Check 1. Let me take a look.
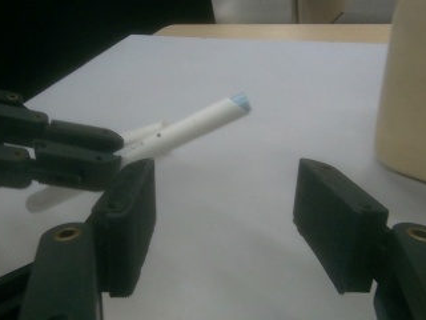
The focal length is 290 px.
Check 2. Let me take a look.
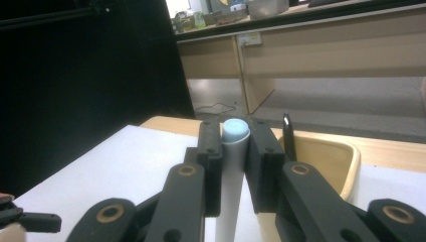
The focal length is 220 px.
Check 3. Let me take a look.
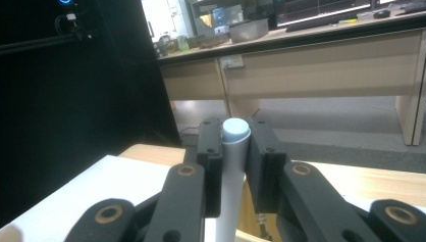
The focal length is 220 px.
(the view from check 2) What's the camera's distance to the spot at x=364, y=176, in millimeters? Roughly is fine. 303 millimetres
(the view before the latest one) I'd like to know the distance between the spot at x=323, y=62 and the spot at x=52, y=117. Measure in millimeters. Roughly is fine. 1578 millimetres
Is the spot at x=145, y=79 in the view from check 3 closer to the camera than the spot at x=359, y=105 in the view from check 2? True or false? True
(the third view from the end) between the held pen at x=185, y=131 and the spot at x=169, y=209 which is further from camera The spot at x=169, y=209
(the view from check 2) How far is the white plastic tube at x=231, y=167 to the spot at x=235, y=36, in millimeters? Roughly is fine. 1624 millimetres
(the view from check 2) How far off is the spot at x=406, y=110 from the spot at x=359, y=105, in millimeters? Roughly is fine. 284 millimetres
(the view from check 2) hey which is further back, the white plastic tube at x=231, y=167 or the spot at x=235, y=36 The spot at x=235, y=36
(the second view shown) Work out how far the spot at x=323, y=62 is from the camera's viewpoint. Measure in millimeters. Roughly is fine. 1426 millimetres
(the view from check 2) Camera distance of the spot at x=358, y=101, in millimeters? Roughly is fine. 1770 millimetres
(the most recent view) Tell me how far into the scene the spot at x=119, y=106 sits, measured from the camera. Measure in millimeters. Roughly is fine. 1427 millimetres
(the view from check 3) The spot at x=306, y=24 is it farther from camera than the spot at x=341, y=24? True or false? True
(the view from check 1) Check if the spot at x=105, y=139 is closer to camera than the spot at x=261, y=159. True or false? True
